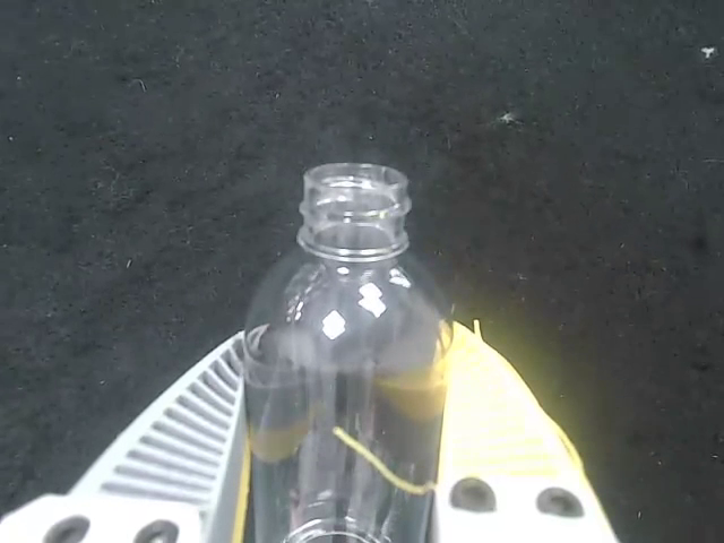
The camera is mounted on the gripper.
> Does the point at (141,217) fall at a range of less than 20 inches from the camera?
yes
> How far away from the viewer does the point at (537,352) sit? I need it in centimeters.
approx. 21.7 centimeters
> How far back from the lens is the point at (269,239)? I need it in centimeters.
approx. 21.1 centimeters
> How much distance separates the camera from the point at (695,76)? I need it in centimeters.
approx. 31.5 centimeters
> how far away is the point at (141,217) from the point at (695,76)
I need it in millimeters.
approx. 329 millimeters
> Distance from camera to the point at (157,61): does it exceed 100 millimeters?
yes
